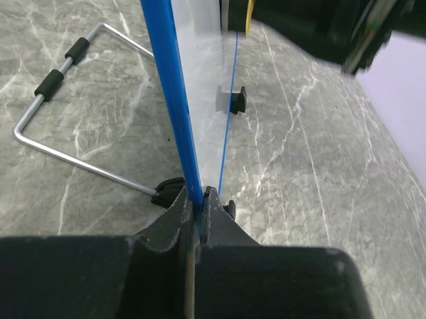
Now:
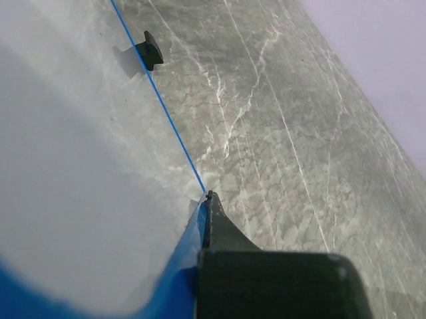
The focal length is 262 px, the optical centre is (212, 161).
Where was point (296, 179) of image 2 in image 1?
[319, 223]
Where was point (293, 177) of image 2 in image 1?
[316, 221]
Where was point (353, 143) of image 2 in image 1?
[378, 193]
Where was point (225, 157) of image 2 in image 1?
[256, 196]
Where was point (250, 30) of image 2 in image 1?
[290, 77]
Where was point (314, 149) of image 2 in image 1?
[339, 195]
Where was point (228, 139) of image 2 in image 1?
[261, 179]
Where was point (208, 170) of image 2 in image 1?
[241, 207]
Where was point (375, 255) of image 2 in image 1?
[391, 309]
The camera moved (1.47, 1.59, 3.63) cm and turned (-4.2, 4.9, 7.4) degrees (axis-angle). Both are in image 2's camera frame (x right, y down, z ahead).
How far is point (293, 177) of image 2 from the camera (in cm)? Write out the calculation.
Match in image 1: (316, 221)
Lens distortion: small
Corrected for the turn = (316, 221) rotated by (4.2, -4.9, -7.4) degrees = (295, 188)
Shift in y = 188 - 177 = 11 px
Pixels from centre = 188 - 161 = 27 px
Depth = (focal length · move down - pixels from centre · move ahead) / shift = (262 · 1.59 - 27 · 3.63) / 11 = (416.58 - 98.01) / 11 = 318.57 / 11 = 29.0 cm
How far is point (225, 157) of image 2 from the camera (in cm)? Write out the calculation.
Match in image 1: (256, 196)
Lens distortion: small
Corrected for the turn = (256, 196) rotated by (4.2, -4.9, -7.4) degrees = (236, 172)
Shift in y = 172 - 157 = 15 px
Pixels from centre = 172 - 161 = 11 px
Depth = (focal length · move down - pixels from centre · move ahead) / shift = (262 · 1.59 - 11 · 3.63) / 15 = (416.58 - 39.93) / 15 = 376.65 / 15 = 25.1 cm
